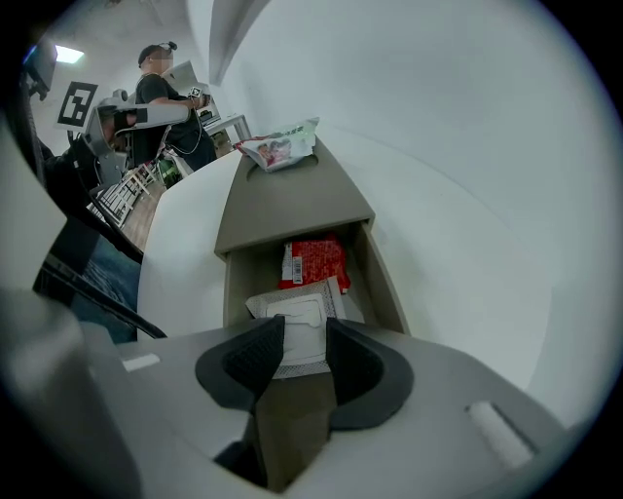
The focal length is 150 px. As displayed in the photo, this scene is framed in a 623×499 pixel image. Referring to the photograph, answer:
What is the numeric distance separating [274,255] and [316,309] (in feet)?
0.223

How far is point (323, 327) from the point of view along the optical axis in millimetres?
101

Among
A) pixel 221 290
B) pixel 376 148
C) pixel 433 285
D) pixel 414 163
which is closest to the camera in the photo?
pixel 433 285

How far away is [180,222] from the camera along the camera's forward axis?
0.241 metres

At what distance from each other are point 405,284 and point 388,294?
73mm

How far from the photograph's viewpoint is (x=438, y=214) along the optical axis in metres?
0.170

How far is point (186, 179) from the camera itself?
36.0cm

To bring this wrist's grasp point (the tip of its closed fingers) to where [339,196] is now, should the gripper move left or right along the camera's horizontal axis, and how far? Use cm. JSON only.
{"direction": "right", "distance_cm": 3.0}

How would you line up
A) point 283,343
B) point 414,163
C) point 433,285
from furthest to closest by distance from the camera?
point 414,163 > point 433,285 > point 283,343

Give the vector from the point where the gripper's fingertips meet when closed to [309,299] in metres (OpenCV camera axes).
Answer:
(0.007, -0.011, 0.005)

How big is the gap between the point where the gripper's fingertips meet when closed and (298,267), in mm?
41

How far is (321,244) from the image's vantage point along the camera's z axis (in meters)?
0.128

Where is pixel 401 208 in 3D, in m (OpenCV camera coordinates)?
(0.131, -0.054, 0.186)

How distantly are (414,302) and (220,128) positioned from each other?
2.248m

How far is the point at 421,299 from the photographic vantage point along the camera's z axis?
0.399ft

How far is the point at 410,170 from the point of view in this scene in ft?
0.765

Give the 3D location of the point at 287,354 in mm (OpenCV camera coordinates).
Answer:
(-16, 79, 93)

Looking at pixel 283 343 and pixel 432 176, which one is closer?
pixel 283 343

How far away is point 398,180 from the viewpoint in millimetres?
219

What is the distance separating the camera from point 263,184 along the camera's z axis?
0.135 metres

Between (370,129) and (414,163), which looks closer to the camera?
(414,163)

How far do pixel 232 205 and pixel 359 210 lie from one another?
0.361 ft

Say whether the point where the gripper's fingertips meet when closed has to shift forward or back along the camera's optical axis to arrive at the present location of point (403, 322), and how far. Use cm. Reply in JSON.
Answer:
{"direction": "back", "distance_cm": 3.8}

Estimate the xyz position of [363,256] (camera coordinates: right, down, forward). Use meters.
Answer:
(0.043, 0.009, 0.114)

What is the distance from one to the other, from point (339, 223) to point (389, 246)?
0.097 metres

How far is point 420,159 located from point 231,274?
0.390m

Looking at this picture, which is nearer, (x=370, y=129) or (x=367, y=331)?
(x=367, y=331)
